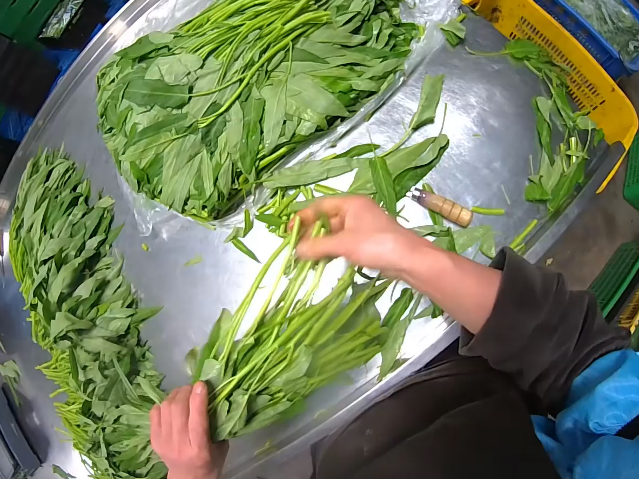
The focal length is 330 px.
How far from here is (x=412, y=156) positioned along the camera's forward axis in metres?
0.491

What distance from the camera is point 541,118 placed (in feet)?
1.467

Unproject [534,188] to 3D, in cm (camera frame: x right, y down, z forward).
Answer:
(33.7, -8.4, 44.3)

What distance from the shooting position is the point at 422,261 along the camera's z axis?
280mm

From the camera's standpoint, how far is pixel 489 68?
483 millimetres

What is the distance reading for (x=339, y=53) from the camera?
0.491 m

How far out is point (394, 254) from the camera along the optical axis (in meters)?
0.286

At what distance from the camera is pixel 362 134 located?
0.523 metres

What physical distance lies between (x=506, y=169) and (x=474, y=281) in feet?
0.972

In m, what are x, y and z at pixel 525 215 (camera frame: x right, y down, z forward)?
(0.332, -0.043, 0.464)

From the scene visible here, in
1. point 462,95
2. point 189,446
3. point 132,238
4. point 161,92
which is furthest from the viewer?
point 132,238

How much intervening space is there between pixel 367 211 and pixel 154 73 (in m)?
0.390

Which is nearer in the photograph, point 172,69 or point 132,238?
point 172,69

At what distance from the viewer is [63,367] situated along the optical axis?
57.4 cm

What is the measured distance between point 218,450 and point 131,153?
415mm

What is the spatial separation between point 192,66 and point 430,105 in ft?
1.221

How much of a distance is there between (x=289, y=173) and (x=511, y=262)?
1.133ft

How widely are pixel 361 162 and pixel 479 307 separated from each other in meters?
0.302

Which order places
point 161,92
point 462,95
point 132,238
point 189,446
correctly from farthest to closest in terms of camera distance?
point 132,238 → point 462,95 → point 161,92 → point 189,446

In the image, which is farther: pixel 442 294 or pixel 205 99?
pixel 205 99

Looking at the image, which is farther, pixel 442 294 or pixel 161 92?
pixel 161 92

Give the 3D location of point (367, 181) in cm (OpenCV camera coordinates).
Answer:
(7.3, -8.8, 49.9)

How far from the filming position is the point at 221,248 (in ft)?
1.768
